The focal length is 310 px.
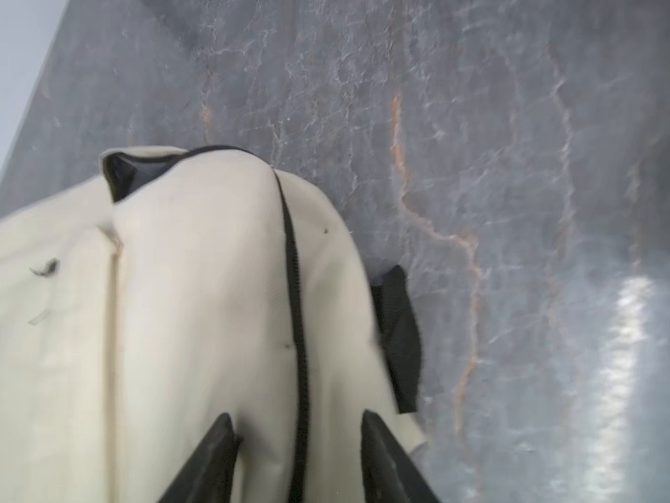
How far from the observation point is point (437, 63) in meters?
0.21

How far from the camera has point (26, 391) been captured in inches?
8.12

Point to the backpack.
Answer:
(195,303)

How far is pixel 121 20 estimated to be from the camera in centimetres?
35.5

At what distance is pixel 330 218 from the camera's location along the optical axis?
181 mm

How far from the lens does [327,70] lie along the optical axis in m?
0.23

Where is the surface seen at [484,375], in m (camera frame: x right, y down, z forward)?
(0.073, 0.058, 0.165)

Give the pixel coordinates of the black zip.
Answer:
(294, 281)

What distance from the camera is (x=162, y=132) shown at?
0.936 ft

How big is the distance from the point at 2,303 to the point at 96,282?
0.453ft

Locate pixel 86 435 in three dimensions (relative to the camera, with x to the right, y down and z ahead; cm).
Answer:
(-14.4, 9.9, 16.3)

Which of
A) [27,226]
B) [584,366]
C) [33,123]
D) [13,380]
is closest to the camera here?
[584,366]

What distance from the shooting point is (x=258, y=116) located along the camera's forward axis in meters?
0.25

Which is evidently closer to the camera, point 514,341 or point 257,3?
point 514,341

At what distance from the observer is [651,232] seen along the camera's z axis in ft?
0.52

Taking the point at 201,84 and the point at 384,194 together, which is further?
the point at 201,84

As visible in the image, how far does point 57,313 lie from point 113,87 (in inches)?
10.77
